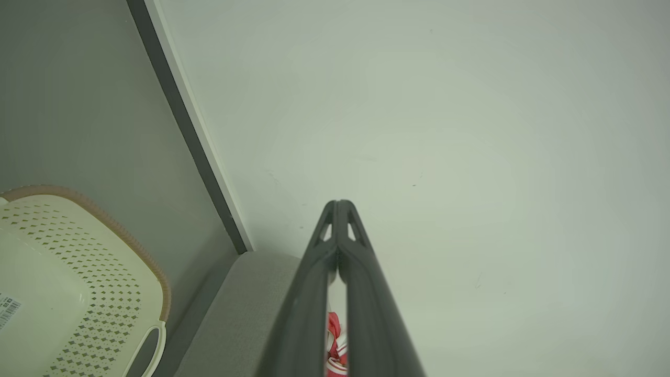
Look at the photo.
Verify: the spot at pixel (68, 333) has smaller depth from the camera than the spot at pixel (430, 189). Return a boolean.
=> True
How much deeper does the spot at pixel (155, 95) sit in the image than the spot at pixel (112, 151)?
=> 8.8 cm
the spot at pixel (229, 291) further than 110 cm from cam
Return a boolean.
=> False
is the spot at pixel (587, 100) closer than 94 cm to the camera
Return a boolean.
=> True
distance from camera to the spot at pixel (218, 211)?
=> 74.1 cm
Let me check the distance from the spot at pixel (430, 189) to the spot at pixel (229, 291).
=> 55.9 cm
In three-dimensional space, how far apart are the spot at pixel (218, 211) and the spot at pixel (112, 151)?
=> 30.8 cm
